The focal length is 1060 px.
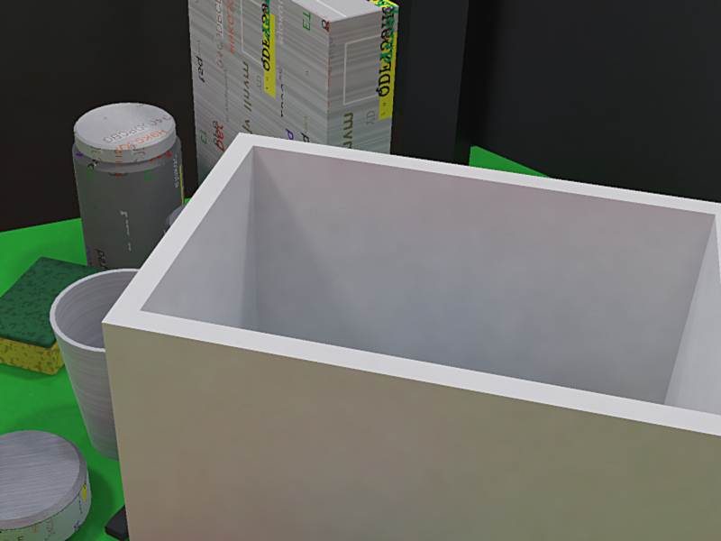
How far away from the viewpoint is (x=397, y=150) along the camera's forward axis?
53.92 inches

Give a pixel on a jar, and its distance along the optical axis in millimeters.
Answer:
[126, 181], 812 millimeters

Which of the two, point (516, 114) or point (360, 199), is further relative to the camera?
point (516, 114)

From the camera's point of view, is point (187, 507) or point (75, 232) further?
point (75, 232)

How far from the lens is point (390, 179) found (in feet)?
2.079

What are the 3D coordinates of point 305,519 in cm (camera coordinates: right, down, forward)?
(-2.8, 12.7, 53.8)

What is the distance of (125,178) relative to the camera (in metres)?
0.810

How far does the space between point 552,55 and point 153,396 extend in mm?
446

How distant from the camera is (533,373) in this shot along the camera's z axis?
69.0 cm

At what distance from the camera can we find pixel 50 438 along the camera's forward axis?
0.690 m

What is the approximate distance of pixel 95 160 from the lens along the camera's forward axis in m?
0.811

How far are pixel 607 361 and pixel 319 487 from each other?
23.6cm

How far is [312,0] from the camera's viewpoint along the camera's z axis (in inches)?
27.24

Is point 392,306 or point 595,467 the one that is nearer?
point 595,467

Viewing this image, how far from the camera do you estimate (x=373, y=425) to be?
0.491m

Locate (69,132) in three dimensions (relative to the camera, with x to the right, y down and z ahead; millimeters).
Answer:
(-323, -154, 1172)

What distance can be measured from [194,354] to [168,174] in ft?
1.194

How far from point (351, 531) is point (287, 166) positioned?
0.228 metres
